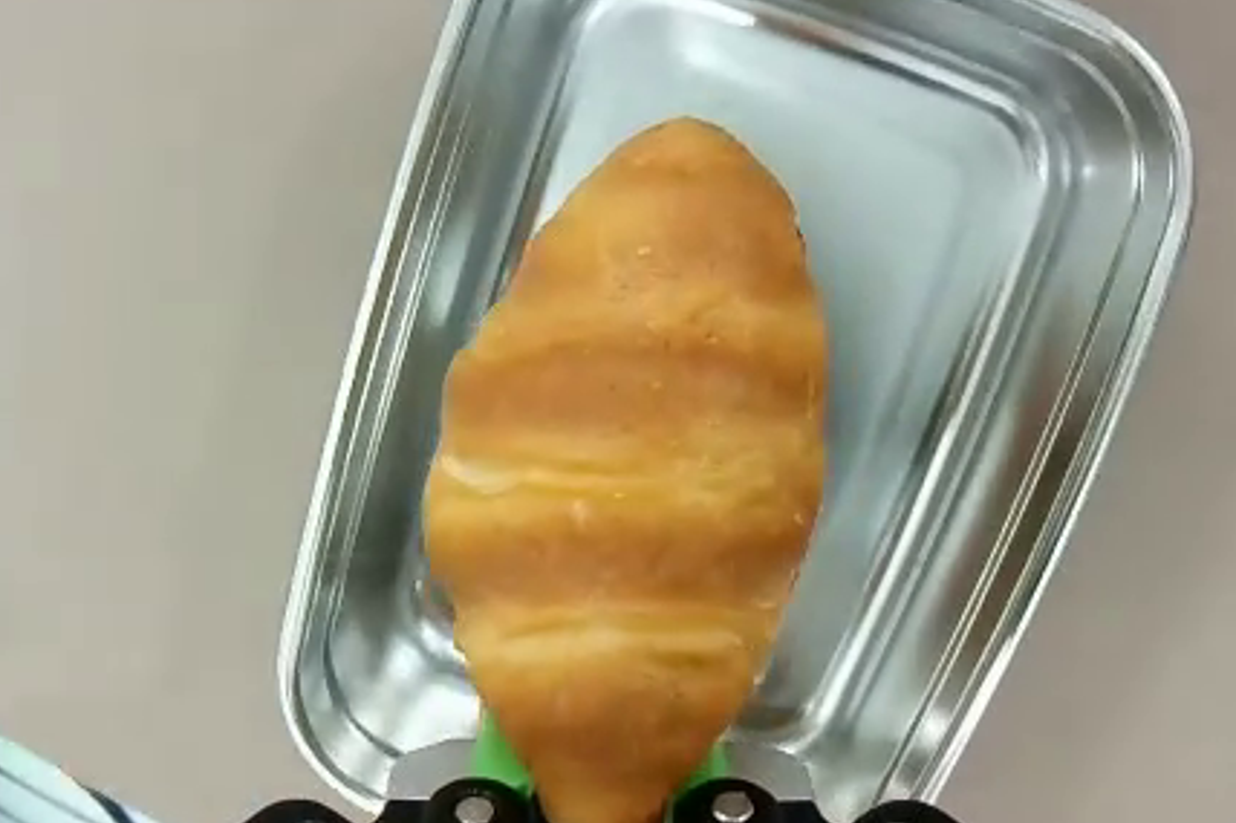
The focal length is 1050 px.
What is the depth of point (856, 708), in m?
0.215
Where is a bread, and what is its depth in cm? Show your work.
Pixel: (625, 477)
Opposite edges: (523, 758), (738, 145)
Apparent size = sqrt((738 - 523)^2 + (758 - 145)^2) = 650 px
Real size ≈ 7.3 cm
Depth = focal length * real size / apparent size = 1050 * 7.3 / 650 = 11.8 cm
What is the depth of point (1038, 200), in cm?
19.7
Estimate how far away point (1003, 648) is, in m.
0.174
